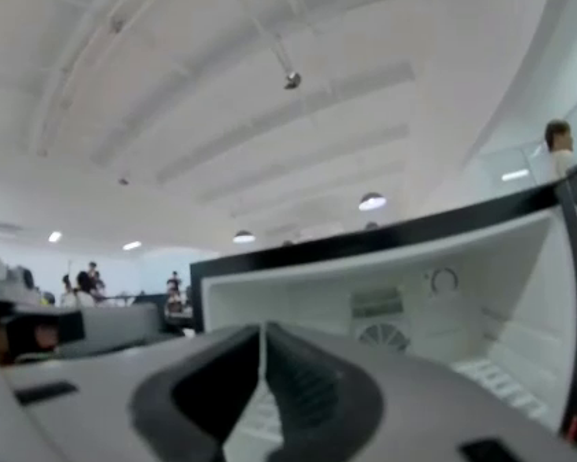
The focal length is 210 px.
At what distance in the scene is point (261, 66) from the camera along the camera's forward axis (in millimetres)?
2143

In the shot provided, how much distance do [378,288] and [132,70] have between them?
10.205 ft

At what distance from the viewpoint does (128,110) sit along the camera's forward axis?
2.076 meters

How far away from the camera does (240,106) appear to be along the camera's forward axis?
2.603m

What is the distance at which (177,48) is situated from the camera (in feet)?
5.386

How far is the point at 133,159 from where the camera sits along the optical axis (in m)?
2.850

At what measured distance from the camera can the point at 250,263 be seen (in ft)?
0.689

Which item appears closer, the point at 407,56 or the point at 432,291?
the point at 432,291

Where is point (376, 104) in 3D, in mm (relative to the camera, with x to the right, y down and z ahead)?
(1482, -2035, 2985)

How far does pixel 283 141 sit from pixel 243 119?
32.63 inches

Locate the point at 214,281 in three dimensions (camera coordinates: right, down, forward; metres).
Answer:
(-0.081, 0.057, 0.214)

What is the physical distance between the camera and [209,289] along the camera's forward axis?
21.6 centimetres

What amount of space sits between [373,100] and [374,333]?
363.8 centimetres

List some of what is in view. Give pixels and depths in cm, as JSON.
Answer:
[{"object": "fridge", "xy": [435, 292], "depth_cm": 30.9}]

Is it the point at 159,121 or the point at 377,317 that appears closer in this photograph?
the point at 377,317

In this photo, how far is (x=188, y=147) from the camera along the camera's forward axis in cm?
299.8

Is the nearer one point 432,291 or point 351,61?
point 432,291

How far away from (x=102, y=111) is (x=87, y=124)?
36.4cm
